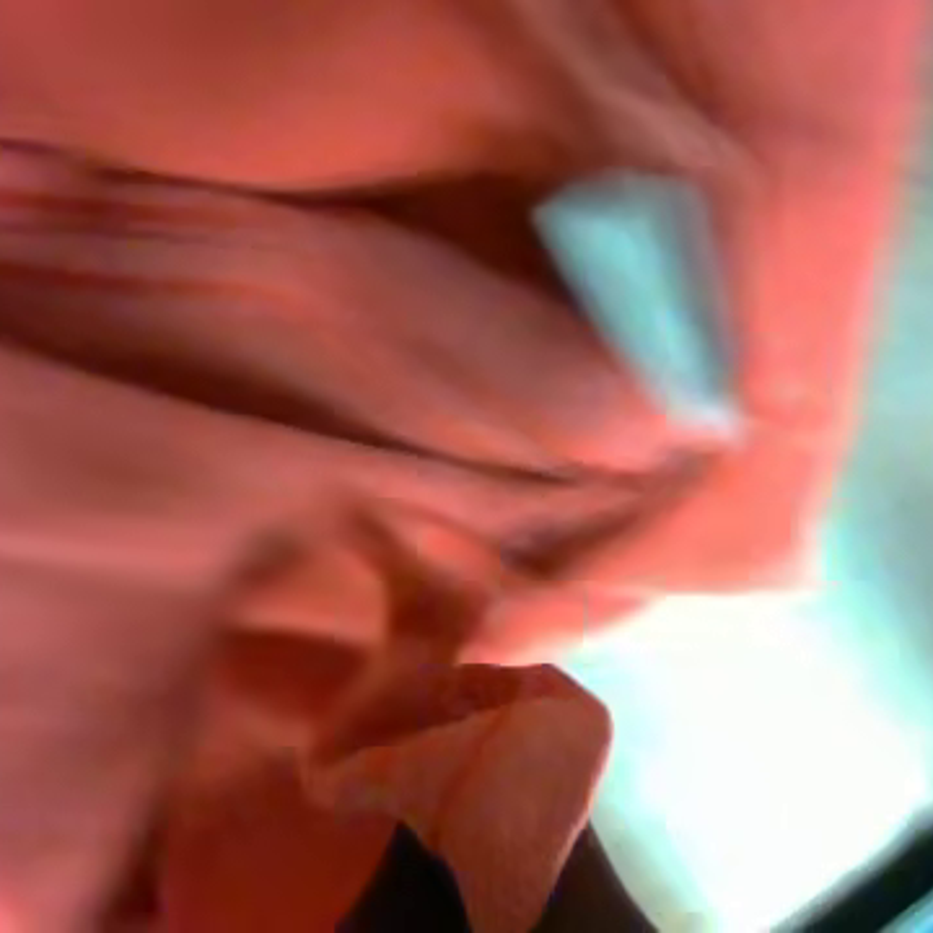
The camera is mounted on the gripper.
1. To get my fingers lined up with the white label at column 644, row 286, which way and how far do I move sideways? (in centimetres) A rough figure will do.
3 cm right.
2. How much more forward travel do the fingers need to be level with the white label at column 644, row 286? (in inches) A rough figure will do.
~4 in.
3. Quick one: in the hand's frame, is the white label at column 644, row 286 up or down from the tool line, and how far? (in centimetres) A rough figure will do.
3 cm up.
